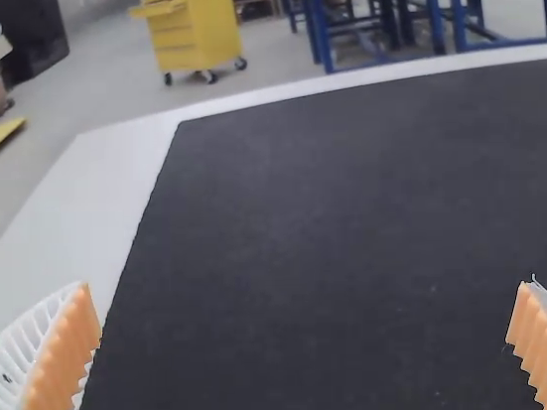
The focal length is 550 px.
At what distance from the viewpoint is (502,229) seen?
47.1 centimetres

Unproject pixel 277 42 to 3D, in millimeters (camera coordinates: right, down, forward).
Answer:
(25, -1561, 5074)

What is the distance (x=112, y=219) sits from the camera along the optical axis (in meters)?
0.682

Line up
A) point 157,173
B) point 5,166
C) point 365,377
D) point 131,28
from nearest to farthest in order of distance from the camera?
point 365,377, point 157,173, point 5,166, point 131,28

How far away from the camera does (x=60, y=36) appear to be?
682.4 centimetres

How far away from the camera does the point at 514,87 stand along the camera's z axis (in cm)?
81.3

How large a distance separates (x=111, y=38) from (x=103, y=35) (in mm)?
156

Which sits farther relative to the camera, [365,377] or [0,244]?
[0,244]

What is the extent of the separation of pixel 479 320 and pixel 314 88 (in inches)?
27.73

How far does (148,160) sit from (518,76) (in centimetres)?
64.6

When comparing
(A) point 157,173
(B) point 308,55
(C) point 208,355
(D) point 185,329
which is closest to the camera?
(C) point 208,355

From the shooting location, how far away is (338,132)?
0.778 meters

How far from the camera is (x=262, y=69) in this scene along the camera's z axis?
13.738 ft

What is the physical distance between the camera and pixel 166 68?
4371 millimetres

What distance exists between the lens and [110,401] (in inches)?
15.02

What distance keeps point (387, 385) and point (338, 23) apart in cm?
443.0

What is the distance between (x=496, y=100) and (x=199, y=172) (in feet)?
1.511

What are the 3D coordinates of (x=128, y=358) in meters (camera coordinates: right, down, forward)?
(-0.122, 0.128, 0.426)

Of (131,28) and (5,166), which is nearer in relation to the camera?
(5,166)

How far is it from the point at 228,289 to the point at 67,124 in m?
4.142

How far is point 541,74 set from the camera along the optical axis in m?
0.851

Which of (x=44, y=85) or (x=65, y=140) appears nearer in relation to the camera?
(x=65, y=140)

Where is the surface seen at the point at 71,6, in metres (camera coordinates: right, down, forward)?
(-3.090, -2.974, 7.200)
